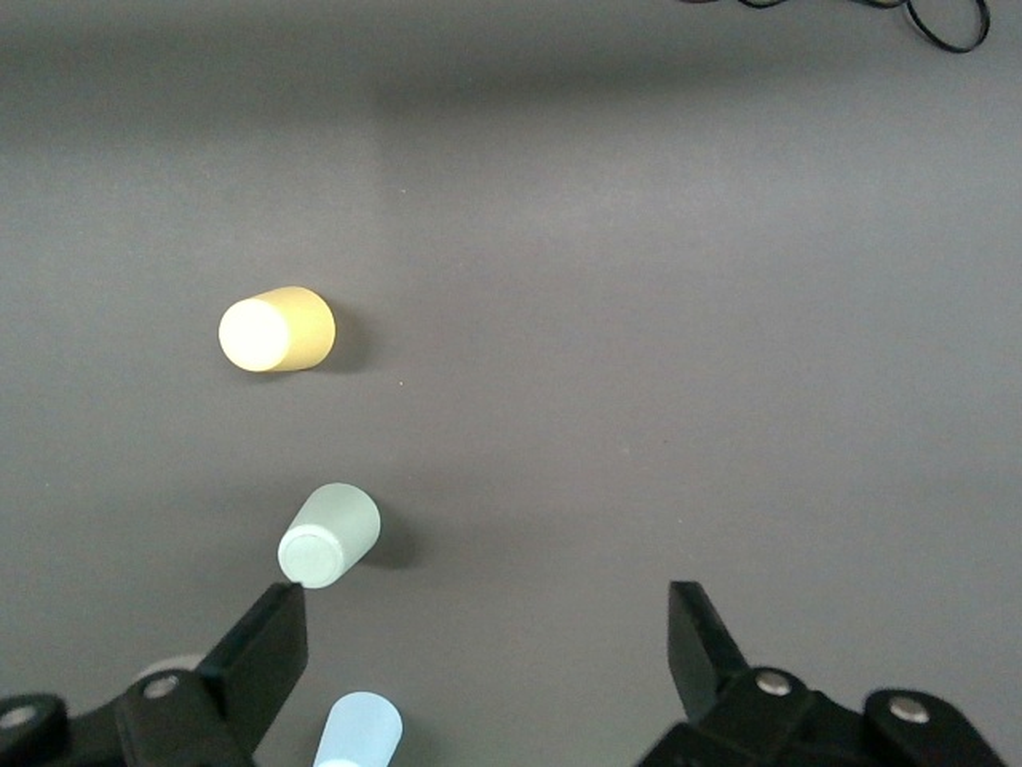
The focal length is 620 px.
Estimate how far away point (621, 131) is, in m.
0.533
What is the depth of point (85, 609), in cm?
61.1
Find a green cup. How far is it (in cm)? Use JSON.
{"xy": [328, 534], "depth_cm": 50.1}
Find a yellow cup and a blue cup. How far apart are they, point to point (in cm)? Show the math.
Yellow cup: at (273, 331), depth ≈ 48.1 cm
Blue cup: at (358, 731), depth ≈ 57.9 cm
Offset across the image ≈ 37.0 cm
Depth offset = 57.9 - 48.1 = 9.8 cm
Straight-line distance = sqrt(offset across the image^2 + depth offset^2) = sqrt(37.0^2 + 9.8^2) = 38.3 cm
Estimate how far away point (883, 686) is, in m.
0.611
